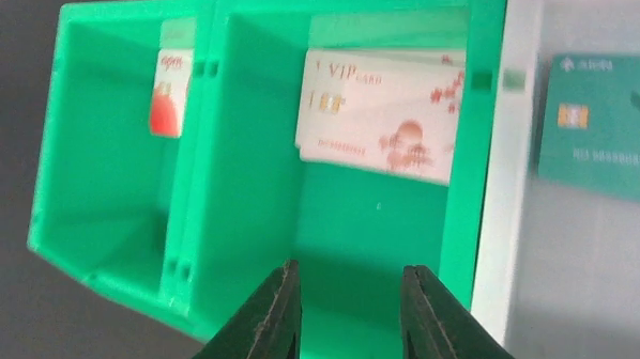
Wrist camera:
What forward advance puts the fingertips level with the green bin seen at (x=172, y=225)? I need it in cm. 7.6 cm.
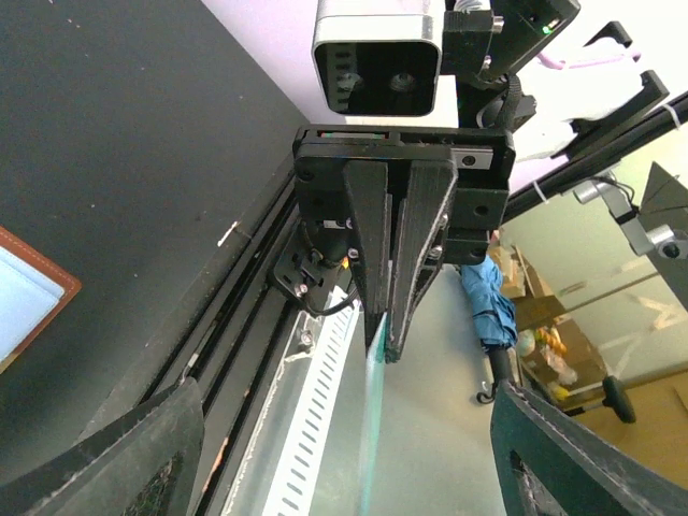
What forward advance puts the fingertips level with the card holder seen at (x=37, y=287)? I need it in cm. 13.8 cm.
